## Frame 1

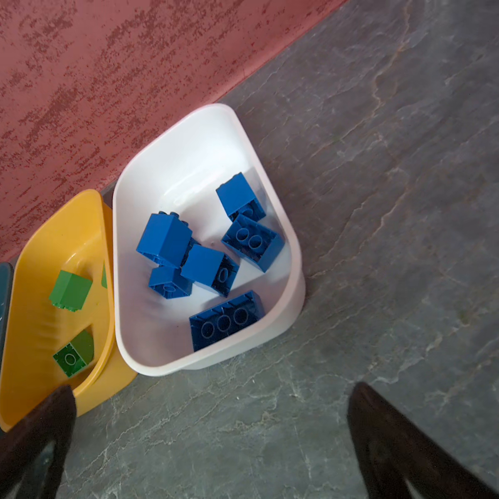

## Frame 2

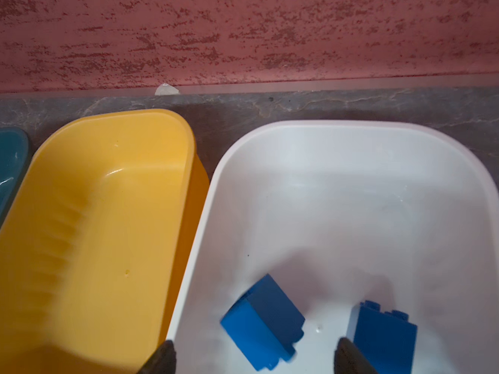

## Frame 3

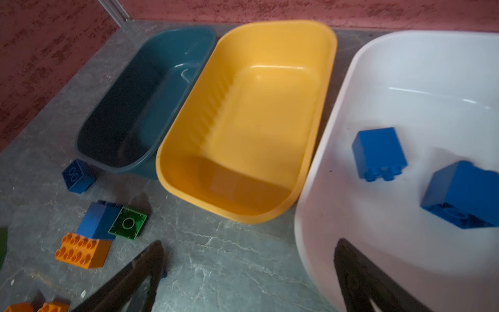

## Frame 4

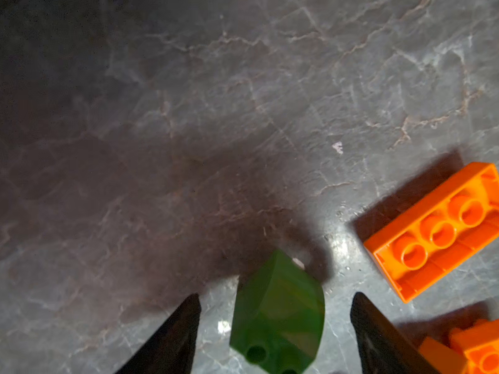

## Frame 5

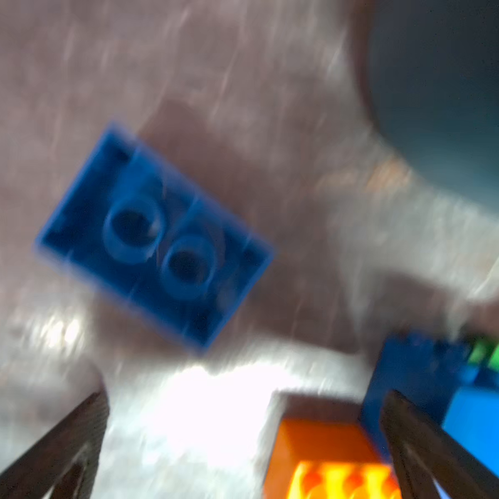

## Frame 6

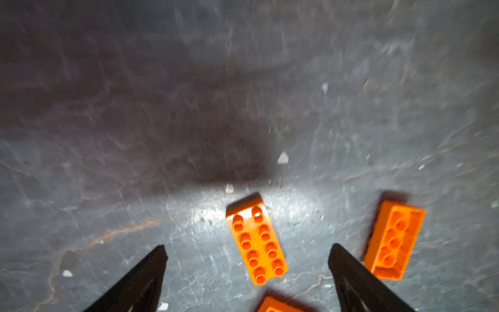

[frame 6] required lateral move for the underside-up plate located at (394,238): Right
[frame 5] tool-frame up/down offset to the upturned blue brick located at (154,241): 6 centimeters up
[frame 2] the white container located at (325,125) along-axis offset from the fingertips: 12 centimeters
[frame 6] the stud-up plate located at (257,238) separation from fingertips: 5 centimeters
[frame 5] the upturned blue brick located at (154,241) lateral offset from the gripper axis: 2 centimeters to the left
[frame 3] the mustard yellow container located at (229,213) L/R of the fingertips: Left
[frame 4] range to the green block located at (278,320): 8 centimeters
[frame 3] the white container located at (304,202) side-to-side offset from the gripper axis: 5 centimeters to the right
